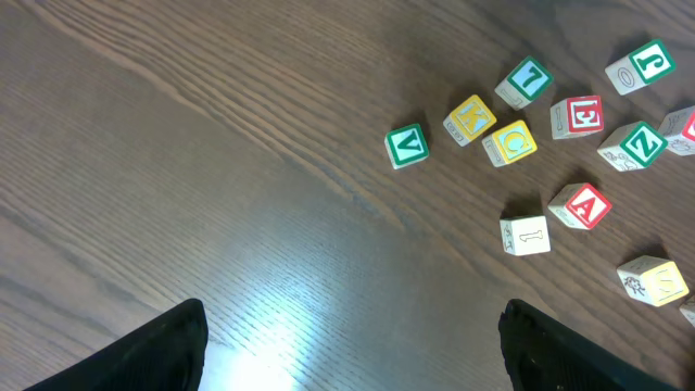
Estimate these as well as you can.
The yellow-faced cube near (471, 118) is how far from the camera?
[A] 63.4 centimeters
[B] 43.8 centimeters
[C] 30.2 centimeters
[C] 30.2 centimeters
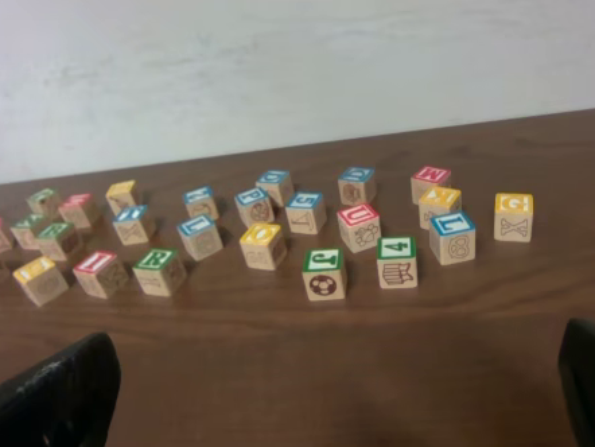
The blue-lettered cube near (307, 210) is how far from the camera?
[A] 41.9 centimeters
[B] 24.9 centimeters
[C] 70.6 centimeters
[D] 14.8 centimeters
[A] 41.9 centimeters
